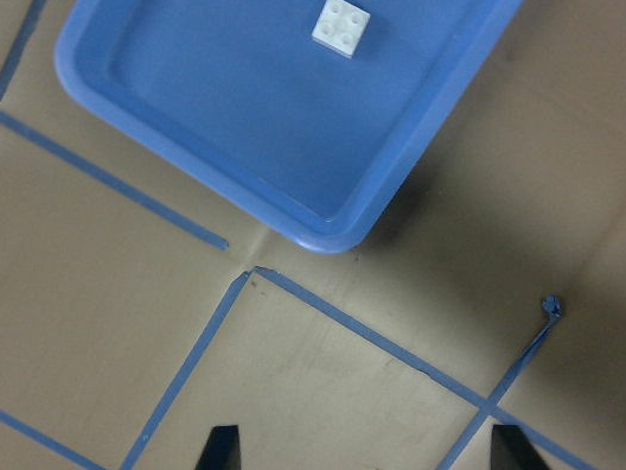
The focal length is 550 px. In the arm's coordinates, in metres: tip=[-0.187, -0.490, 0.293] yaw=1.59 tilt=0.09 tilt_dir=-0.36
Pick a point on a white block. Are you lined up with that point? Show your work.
White block: pixel (340, 24)
Where the gripper would land: (353, 248)
Offset right in the image: about -0.010 m
Offset up in the image: about 0.171 m
Image right, in the arm's axes = (cos(yaw), sin(yaw)) = (cos(1.59), sin(1.59)) = (-0.019, 1.000)
Image up, in the arm's axes = (-sin(yaw), cos(yaw)) = (-1.000, -0.019)
Move = offset right * image right + offset up * image up = -0.010 * (-0.019, 1.000) + 0.171 * (-1.000, -0.019) = (-0.171, -0.013) m
Goal = tip + move = (-0.187, -0.490) + (-0.171, -0.013) = (-0.358, -0.503) m
Length of the move = sqrt((-0.171)^2 + (-0.013)^2) = 0.171 m
Lined up (within 0.02 m)? 0.171 >= 0.02, so no
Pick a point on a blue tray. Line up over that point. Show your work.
Blue tray: pixel (193, 54)
Where the gripper would land: (353, 248)
Offset right in the image: about -0.124 m
Offset up in the image: about 0.155 m
Image right, in the arm's axes = (cos(yaw), sin(yaw)) = (cos(1.59), sin(1.59)) = (-0.019, 1.000)
Image up, in the arm's axes = (-sin(yaw), cos(yaw)) = (-1.000, -0.019)
Move = offset right * image right + offset up * image up = -0.124 * (-0.019, 1.000) + 0.155 * (-1.000, -0.019) = (-0.153, -0.127) m
Goal = tip + move = (-0.187, -0.490) + (-0.153, -0.127) = (-0.340, -0.617) m
Length of the move = sqrt((-0.153)^2 + (-0.127)^2) = 0.199 m
Already lined up (within 0.02 m)? 0.199 >= 0.02, so no
